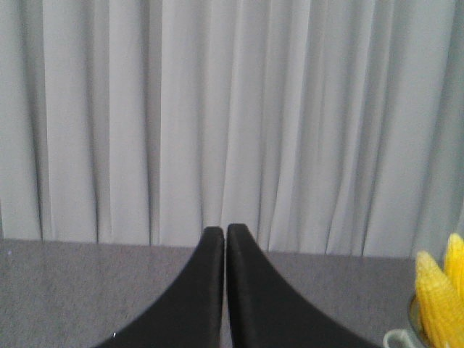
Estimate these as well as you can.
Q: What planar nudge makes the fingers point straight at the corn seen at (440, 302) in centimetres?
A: right: 23.6 centimeters and down: 21.5 centimeters
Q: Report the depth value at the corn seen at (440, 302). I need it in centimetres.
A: approximately 38.9 centimeters
